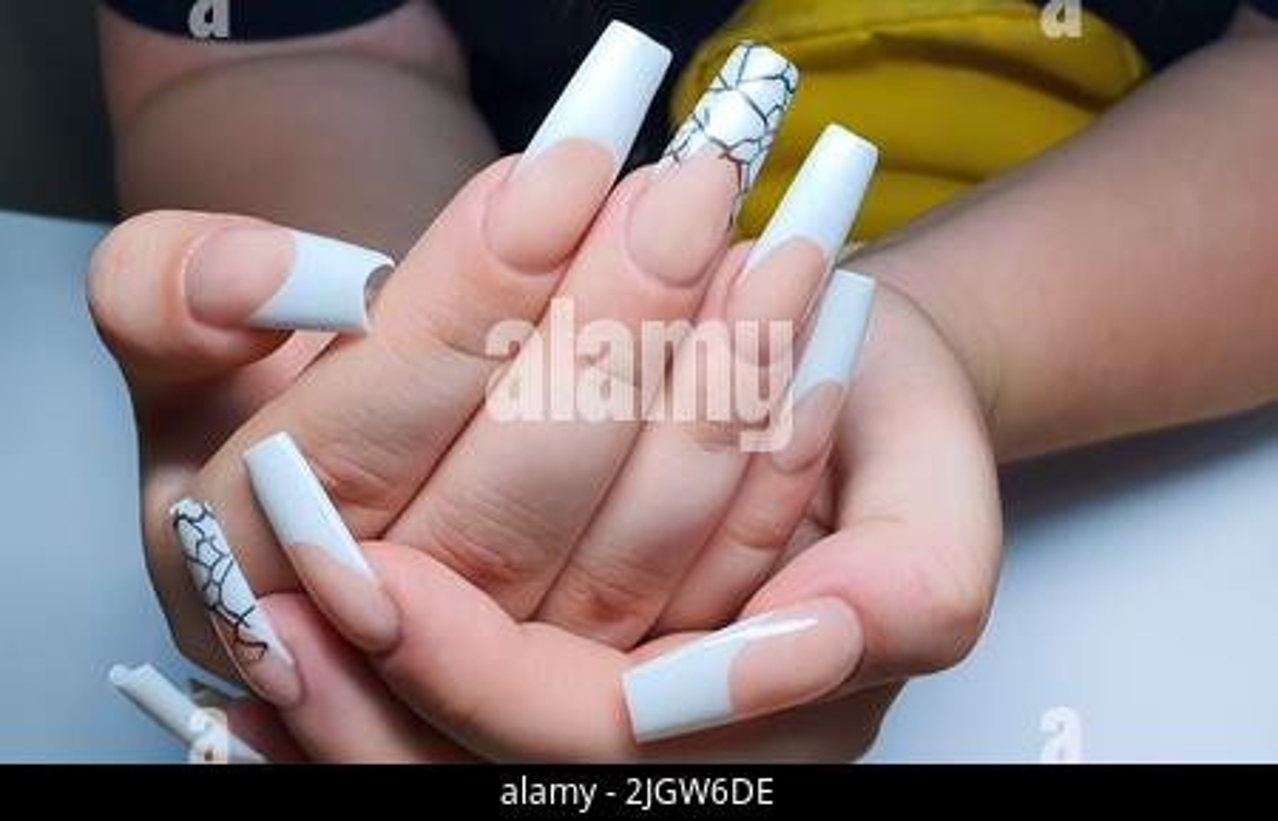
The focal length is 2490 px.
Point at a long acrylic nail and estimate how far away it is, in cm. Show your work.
Position in the image: (577, 151)
Opposite edges: (509, 265), (646, 35)
Apparent size = sqrt((646 - 509)^2 + (265 - 35)^2) = 268 px
Real size: about 3.0 cm
Depth = focal length * real size / apparent size = 2490 * 3.0 / 268 = 27.9 cm
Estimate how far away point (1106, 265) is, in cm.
35.3
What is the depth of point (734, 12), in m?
0.41
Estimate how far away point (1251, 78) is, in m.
0.38
